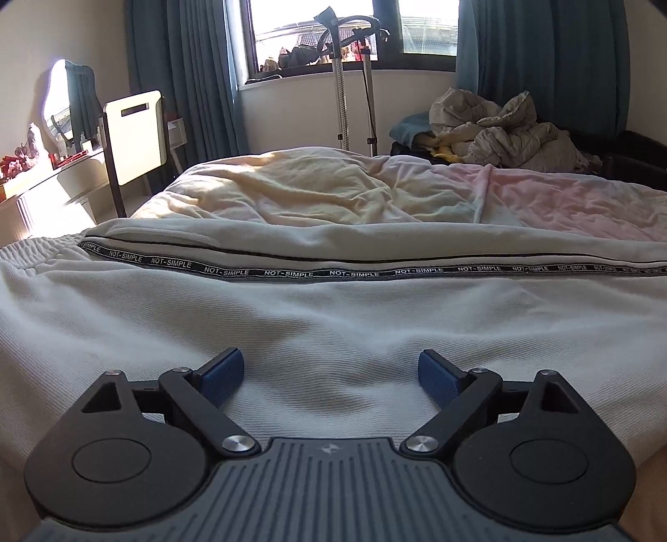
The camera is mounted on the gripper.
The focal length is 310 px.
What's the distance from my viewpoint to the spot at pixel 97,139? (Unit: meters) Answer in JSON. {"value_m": 1.074}
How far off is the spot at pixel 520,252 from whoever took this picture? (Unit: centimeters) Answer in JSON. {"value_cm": 24.9}
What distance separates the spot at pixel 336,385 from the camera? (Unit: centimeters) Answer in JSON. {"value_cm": 13.9}
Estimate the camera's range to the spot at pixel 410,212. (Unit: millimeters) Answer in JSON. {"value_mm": 361}
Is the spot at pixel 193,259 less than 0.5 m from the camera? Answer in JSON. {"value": true}
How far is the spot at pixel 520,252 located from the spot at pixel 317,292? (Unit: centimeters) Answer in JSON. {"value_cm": 18.9}
